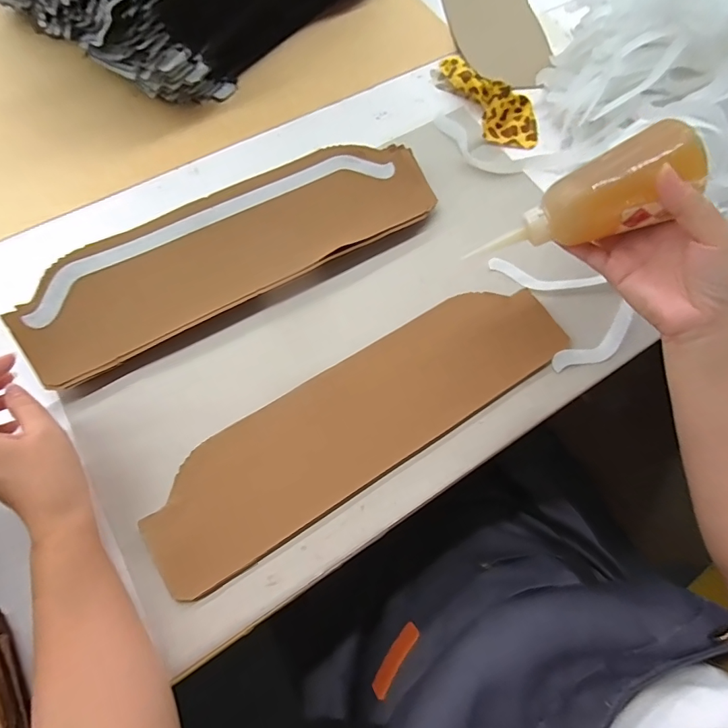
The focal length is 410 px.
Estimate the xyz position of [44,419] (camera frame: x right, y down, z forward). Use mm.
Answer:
(-243, 42, 314)

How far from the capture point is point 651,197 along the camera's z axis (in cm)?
29.0

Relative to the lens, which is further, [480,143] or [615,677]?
[480,143]

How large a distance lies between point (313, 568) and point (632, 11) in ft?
2.029

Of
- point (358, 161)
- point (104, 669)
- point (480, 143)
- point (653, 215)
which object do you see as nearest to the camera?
point (104, 669)

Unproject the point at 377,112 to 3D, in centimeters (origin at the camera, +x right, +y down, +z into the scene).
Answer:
(1.7, -31.6, 51.9)

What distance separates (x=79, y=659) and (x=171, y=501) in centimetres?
11.1

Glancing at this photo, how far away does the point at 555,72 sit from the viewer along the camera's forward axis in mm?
509

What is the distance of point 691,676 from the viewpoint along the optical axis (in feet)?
0.731

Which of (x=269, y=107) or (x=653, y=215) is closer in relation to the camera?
(x=653, y=215)

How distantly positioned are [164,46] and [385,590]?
629mm

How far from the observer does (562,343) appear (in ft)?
1.384

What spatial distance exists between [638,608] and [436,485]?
0.514 ft

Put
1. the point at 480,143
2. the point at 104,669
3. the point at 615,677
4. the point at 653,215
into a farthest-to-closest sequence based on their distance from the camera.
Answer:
the point at 480,143 > the point at 653,215 > the point at 104,669 > the point at 615,677

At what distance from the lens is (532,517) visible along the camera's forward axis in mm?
485

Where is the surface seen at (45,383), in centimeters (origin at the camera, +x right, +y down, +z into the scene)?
(-28.6, 1.8, 37.0)

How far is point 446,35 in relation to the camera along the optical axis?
0.568m

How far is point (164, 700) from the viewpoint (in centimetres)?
28.6

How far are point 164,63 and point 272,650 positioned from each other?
2.221 ft

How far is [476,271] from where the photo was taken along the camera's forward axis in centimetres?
44.8

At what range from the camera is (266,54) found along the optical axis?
1.764 feet

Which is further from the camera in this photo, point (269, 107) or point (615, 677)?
point (269, 107)

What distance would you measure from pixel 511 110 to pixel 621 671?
22.44 inches
